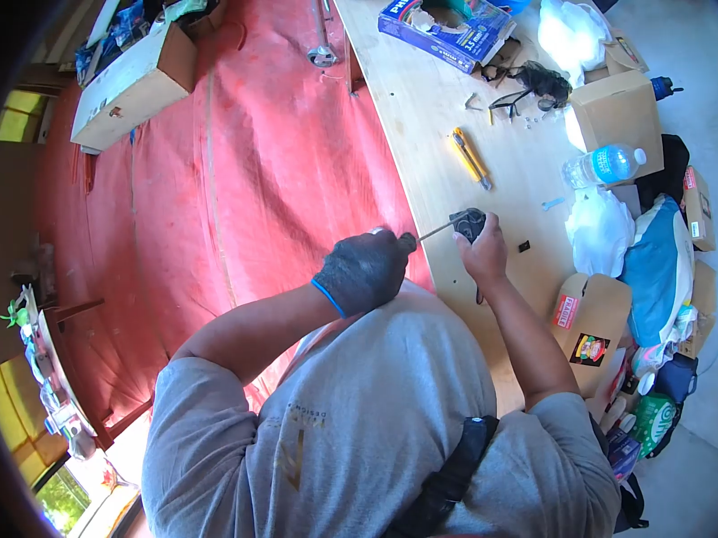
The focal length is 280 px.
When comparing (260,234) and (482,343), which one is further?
(260,234)

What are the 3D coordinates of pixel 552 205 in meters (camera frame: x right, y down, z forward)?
(0.459, -0.158, 0.529)

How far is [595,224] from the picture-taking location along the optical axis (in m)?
0.43

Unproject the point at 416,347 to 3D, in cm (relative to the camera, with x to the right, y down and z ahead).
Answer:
(6.4, 9.0, 29.8)

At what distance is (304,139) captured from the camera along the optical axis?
120.9 centimetres

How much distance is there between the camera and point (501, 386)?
0.59 m

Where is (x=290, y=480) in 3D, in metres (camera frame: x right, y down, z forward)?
(-0.053, 0.144, 0.144)

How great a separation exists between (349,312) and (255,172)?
44.57 inches

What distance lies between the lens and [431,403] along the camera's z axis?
0.23 meters

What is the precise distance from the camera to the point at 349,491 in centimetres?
14.2

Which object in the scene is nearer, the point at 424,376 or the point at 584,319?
the point at 424,376

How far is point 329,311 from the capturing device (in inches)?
13.20

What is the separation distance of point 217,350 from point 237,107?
1.41 meters

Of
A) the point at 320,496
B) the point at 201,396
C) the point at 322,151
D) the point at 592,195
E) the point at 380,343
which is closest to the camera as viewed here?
the point at 320,496

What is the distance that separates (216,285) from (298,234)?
541 millimetres

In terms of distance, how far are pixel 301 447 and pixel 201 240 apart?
1438 mm

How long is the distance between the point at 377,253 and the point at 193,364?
0.26 meters

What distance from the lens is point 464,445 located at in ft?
0.62

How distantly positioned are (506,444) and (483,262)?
333 millimetres

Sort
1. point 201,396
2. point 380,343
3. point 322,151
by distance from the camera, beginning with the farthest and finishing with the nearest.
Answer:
point 322,151
point 380,343
point 201,396

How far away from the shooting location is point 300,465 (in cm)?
15.6

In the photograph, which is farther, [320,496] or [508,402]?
[508,402]

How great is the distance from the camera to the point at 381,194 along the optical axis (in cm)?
128.7
